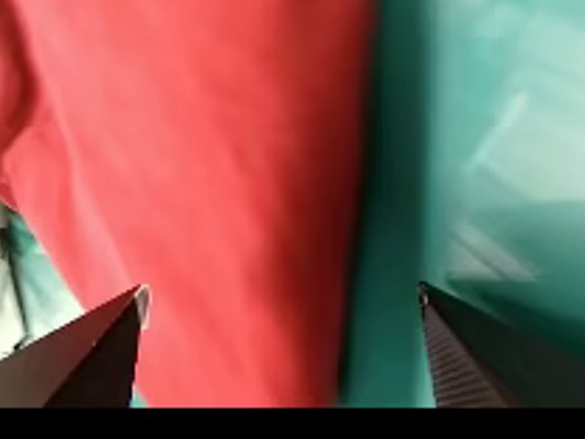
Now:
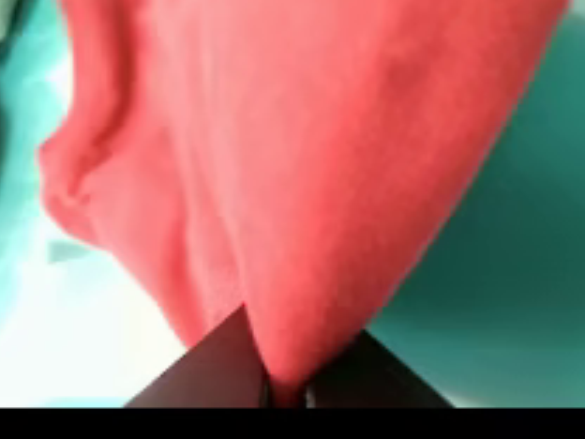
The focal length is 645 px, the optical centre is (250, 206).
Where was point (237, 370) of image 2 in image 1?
on the gripper
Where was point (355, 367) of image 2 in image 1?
on the gripper
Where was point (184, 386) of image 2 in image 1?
on the gripper
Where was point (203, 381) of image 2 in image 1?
on the gripper
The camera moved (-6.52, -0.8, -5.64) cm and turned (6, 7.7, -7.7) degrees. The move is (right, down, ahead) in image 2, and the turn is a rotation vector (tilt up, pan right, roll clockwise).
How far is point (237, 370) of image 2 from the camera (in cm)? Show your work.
Same point in image 1: it moves with the camera, so can't triangulate
Estimated depth ~ 11.9 cm
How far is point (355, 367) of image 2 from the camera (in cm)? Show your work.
Same point in image 1: it moves with the camera, so can't triangulate
Estimated depth ~ 12.0 cm
